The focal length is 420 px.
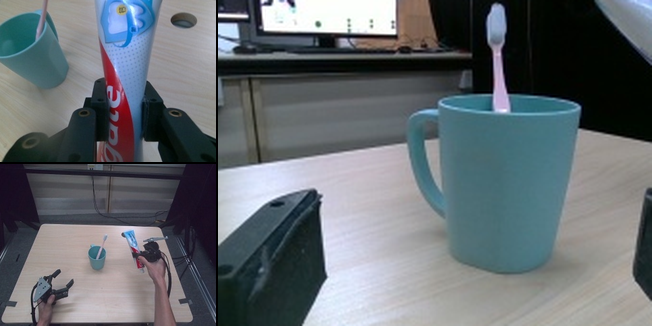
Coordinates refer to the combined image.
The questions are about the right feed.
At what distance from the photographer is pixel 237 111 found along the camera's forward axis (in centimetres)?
134.1

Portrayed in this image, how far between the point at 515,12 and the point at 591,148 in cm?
103.5

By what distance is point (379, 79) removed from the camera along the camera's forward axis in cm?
162.5

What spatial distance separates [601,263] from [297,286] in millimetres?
232

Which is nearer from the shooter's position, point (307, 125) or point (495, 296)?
point (495, 296)

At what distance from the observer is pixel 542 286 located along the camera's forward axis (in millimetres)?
242

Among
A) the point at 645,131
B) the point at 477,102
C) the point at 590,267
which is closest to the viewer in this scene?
the point at 590,267

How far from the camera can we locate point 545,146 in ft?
0.746

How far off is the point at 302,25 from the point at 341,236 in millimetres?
1557

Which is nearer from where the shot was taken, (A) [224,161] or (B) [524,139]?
(B) [524,139]

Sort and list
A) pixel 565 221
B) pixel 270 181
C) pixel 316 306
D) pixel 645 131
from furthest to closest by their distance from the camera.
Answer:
1. pixel 645 131
2. pixel 270 181
3. pixel 565 221
4. pixel 316 306

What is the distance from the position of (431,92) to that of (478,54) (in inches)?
15.60

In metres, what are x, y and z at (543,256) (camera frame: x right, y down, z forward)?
(0.070, 0.059, 0.261)

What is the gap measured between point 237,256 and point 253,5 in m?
1.746

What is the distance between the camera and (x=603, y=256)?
0.914 feet

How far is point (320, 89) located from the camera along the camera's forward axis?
149.7 centimetres

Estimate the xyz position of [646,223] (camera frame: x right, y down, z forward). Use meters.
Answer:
(0.048, 0.014, 0.092)

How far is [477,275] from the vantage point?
10.02 inches

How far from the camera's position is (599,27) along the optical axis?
141.4 centimetres

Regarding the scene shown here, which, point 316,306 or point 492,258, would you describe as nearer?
point 316,306

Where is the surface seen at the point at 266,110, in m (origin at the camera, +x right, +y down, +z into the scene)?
(-0.563, -0.175, 1.404)

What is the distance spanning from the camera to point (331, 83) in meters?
1.517

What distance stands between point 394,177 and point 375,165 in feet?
0.163
